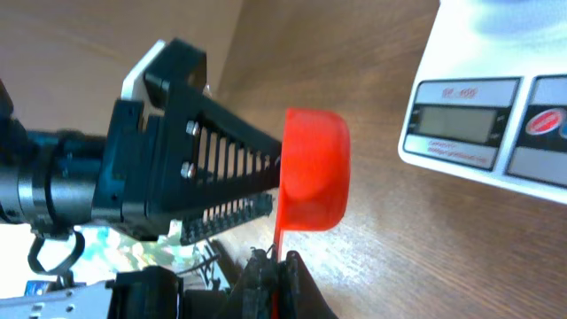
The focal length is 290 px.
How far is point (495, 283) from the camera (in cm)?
16.7
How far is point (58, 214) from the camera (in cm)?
15.2
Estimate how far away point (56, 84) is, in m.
0.702
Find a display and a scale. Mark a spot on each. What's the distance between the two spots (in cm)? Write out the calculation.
Display: at (462, 123), depth ≈ 18.8 cm
Scale: at (485, 128), depth ≈ 17.5 cm
Gap in the image plane ≈ 0.8 cm
Depth gap = 18.8 − 17.5 = 1.3 cm
Straight-line distance = √(gap in the image plane² + depth gap²) = √(0.8² + 1.3²) = 1.5 cm
